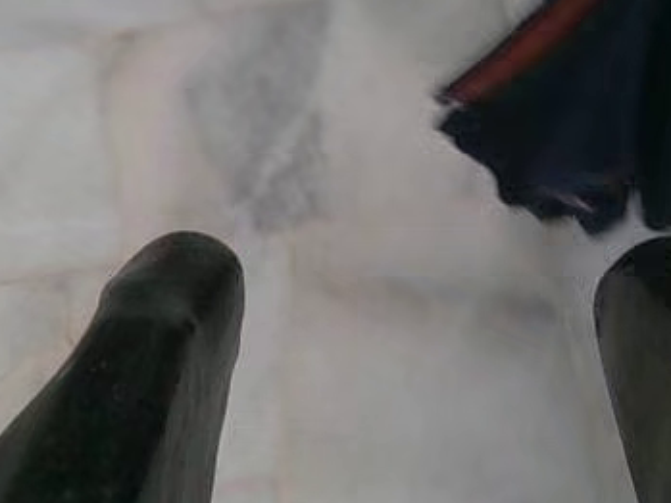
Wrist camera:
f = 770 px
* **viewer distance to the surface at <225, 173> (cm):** 78.6
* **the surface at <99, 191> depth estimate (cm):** 80.3
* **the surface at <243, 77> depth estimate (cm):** 81.2
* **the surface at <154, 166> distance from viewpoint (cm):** 80.1
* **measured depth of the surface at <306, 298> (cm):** 73.6
